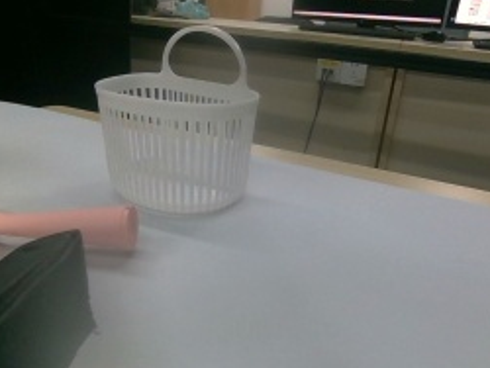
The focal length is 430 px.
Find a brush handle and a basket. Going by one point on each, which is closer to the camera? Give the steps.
Brush handle: pixel (108, 224), depth ≈ 27.7 cm
Basket: pixel (177, 120), depth ≈ 31.3 cm
Comparison: 27.7 < 31.3
Answer: brush handle
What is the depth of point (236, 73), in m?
1.598
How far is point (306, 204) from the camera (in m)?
0.389
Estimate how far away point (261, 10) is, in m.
2.381
